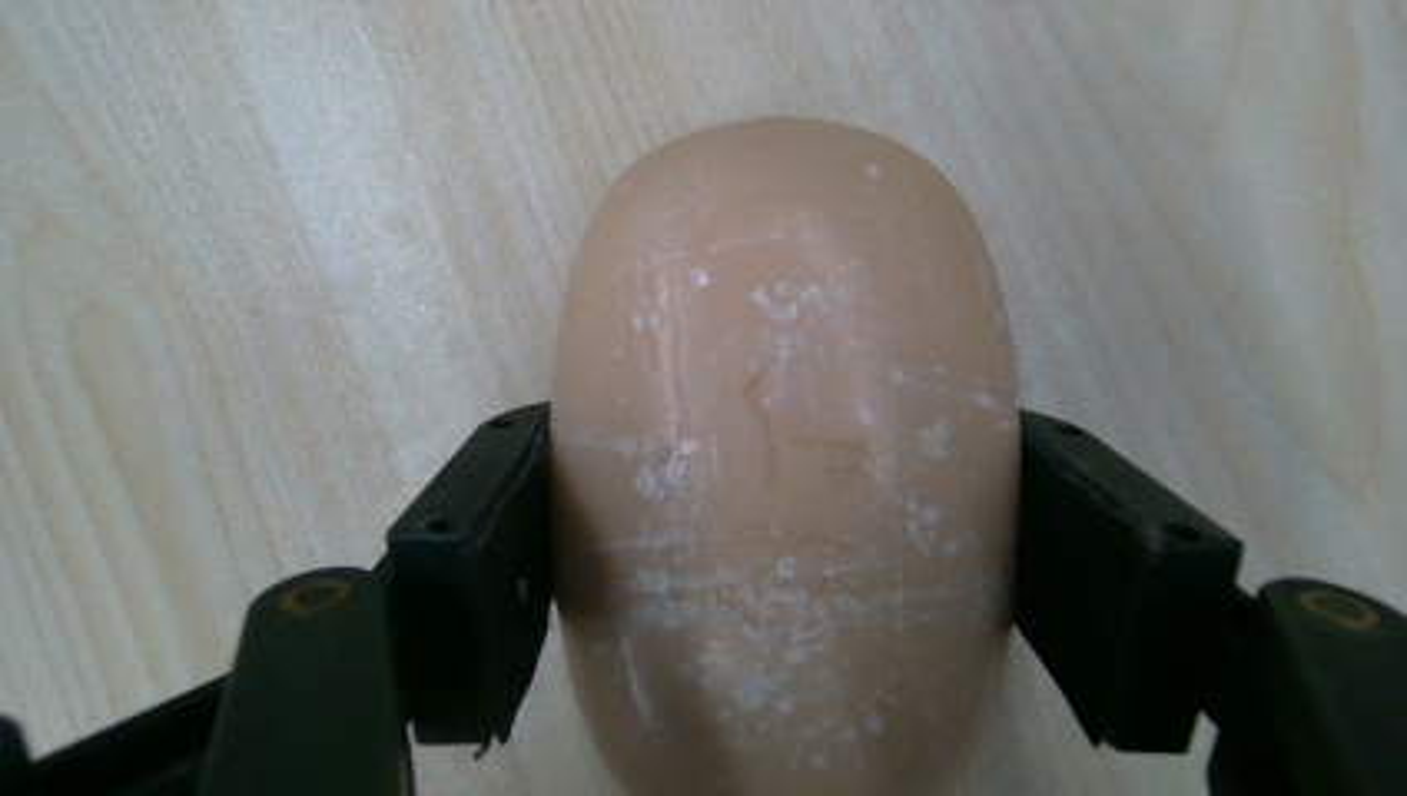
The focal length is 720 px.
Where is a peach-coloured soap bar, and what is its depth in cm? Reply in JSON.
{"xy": [784, 389], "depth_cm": 6.9}
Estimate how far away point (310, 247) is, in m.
0.11
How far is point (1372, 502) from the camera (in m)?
0.10
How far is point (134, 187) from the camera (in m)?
0.11
